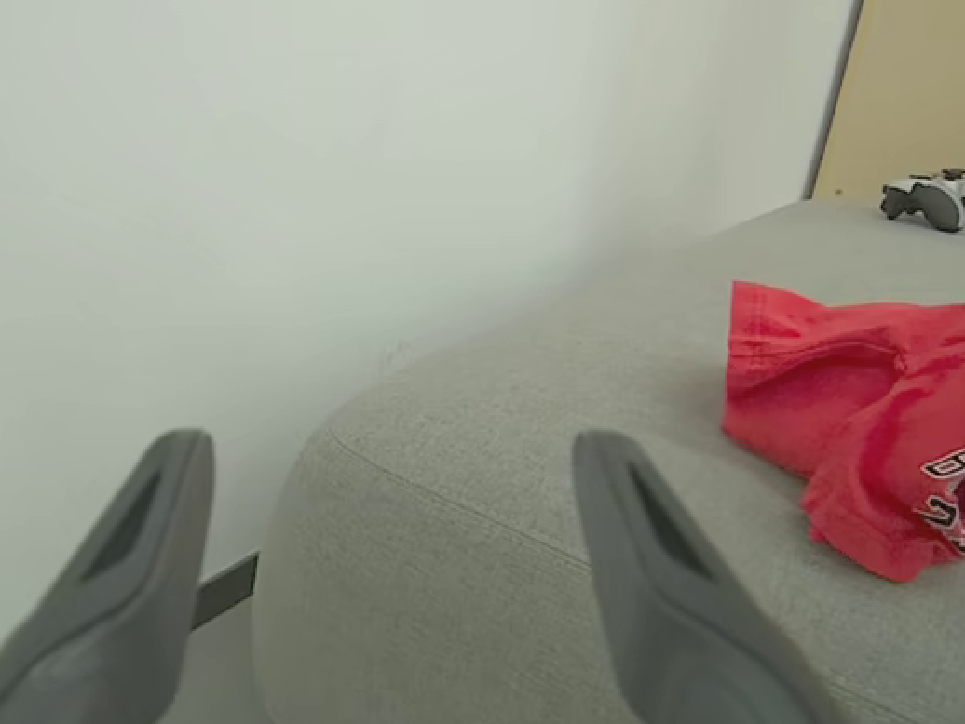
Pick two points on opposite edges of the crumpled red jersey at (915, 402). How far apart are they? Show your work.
Actual span ≈ 13.9 cm
Endpoints: (897, 581), (925, 305)
Span in the image = √((925 − 897)² + (581 − 305)²) = 277 px
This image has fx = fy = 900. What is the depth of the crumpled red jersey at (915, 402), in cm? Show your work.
Depth = focal length × actual span / span in the image = 900 × 13.9 / 277 = 45.2 cm
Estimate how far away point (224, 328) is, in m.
0.803
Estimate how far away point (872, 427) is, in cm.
43.4
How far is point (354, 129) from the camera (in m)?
0.844
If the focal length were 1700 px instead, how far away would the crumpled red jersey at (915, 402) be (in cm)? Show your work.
Depth = focal length × actual span / span in the image = 1700 × 13.9 / 277 = 85.3 cm
